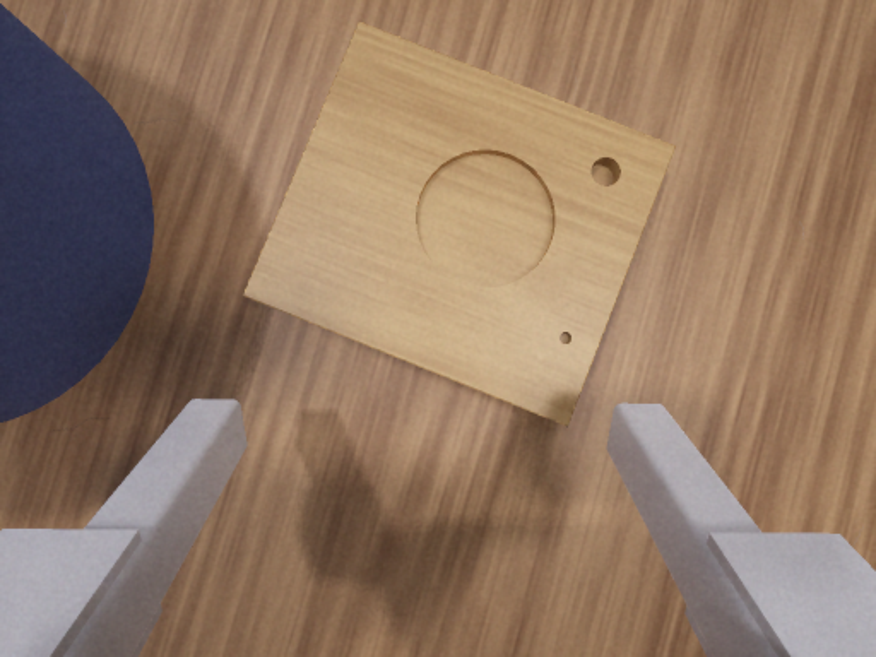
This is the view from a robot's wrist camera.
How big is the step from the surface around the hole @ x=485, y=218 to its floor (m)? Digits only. 0.004
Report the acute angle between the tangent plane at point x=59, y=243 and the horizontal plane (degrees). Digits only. 87
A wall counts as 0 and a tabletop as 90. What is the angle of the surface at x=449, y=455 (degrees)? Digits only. 90
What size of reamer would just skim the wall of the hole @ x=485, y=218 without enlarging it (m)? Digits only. 0.048
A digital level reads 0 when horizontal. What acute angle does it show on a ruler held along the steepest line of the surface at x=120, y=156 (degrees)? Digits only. 86
